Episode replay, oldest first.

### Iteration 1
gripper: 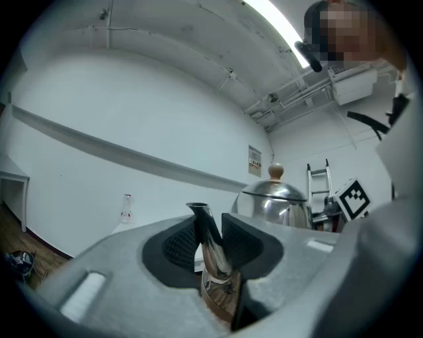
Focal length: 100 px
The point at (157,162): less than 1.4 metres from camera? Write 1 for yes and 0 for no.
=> 1
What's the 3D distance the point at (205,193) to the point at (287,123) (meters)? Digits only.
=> 2.31
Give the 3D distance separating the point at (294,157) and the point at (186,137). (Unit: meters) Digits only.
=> 2.03

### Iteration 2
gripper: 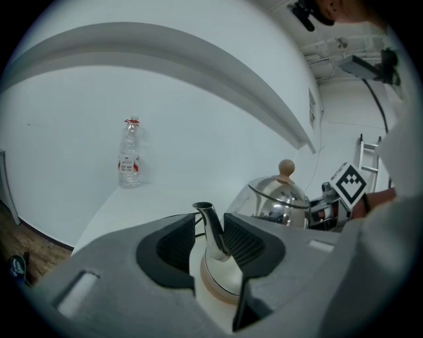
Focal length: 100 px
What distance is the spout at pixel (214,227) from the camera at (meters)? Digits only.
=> 0.10
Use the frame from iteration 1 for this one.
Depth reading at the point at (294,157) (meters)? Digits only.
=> 1.66
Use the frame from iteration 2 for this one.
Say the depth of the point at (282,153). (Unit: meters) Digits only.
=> 0.89
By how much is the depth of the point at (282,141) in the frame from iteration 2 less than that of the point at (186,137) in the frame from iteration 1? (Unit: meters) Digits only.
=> 0.24
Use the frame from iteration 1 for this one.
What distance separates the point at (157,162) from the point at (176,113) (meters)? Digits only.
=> 0.61
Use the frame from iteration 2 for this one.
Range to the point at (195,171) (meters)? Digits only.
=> 0.54
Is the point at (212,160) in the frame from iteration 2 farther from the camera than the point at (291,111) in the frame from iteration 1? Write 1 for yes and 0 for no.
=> 0
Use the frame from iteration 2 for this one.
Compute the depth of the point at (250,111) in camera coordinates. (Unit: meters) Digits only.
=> 0.59
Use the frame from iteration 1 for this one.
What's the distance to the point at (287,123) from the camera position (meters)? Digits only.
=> 1.82
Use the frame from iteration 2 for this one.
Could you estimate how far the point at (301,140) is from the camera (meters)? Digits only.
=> 1.02
